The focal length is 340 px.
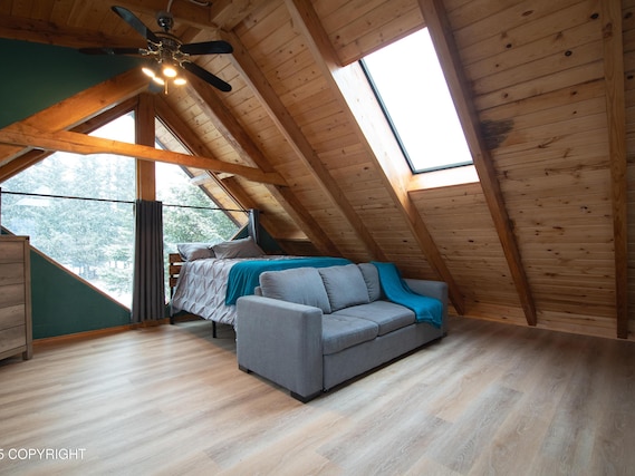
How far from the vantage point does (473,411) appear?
2076 millimetres

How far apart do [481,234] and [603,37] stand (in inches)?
76.2

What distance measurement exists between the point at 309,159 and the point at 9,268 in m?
2.81

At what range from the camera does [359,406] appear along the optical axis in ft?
7.09

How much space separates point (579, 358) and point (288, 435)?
8.78 feet

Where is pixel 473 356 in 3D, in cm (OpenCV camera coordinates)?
(141, 107, 304)

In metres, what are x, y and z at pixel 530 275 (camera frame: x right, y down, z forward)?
(2.24, 0.40, 3.54)

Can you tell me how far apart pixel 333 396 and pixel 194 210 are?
11.5 ft

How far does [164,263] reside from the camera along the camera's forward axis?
14.4ft

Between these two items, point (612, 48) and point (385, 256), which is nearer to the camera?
point (612, 48)

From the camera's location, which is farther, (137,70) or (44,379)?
(137,70)

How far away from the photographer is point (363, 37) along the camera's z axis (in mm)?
2554

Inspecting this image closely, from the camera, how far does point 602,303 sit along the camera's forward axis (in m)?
3.38

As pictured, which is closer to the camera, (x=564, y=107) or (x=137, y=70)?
(x=564, y=107)

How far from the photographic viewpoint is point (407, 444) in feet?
5.77

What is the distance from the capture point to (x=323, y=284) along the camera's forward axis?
10.5ft

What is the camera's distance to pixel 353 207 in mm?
4153

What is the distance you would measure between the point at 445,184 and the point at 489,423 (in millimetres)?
2022

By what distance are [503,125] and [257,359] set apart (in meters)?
2.56

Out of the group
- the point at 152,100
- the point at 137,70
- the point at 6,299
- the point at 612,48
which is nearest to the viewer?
the point at 612,48

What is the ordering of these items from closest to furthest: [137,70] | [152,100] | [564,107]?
[564,107]
[137,70]
[152,100]

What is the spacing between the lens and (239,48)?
3.09 m

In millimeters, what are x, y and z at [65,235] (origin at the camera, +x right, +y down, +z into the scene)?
(-2742, -25, 3699)
